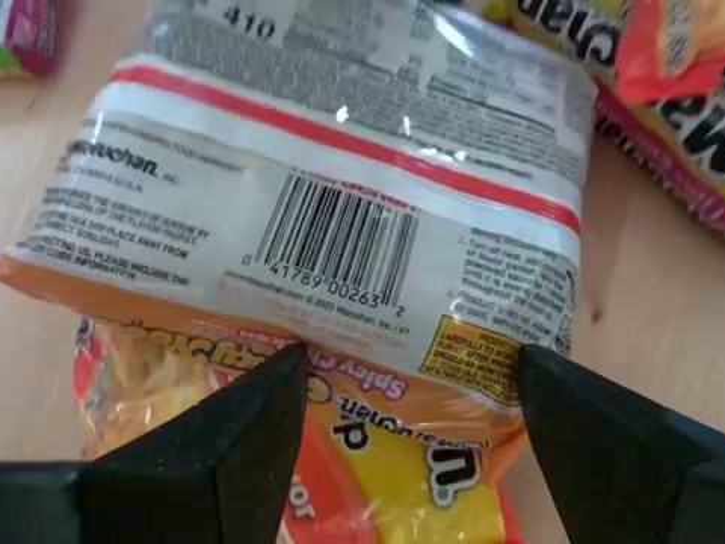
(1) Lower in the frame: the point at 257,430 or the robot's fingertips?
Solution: The point at 257,430.
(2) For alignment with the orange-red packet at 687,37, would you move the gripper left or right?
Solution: Right.
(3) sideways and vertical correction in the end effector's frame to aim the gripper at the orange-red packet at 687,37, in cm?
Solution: Right: 6.3 cm, up: 6.9 cm.
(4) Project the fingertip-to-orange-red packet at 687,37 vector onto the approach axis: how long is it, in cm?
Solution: 2.5 cm.
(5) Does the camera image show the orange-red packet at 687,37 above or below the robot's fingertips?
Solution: Above.
